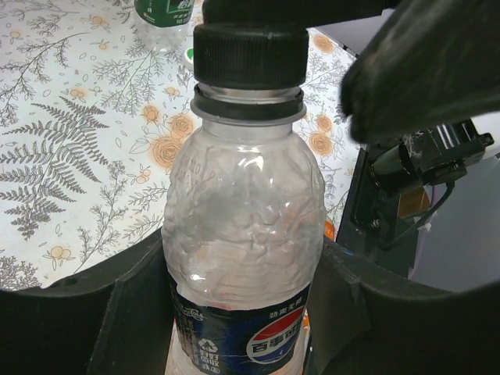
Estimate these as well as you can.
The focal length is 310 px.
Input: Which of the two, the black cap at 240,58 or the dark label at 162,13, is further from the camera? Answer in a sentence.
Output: Of the black cap at 240,58 and the dark label at 162,13, the one farther from the camera is the dark label.
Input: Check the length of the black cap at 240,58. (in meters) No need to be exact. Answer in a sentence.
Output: The length of the black cap at 240,58 is about 0.03 meters.
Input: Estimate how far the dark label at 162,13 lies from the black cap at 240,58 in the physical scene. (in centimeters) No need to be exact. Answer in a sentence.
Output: The distance separating the black cap at 240,58 and the dark label at 162,13 is roughly 33 centimeters.
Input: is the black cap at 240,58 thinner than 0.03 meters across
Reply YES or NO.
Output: YES.
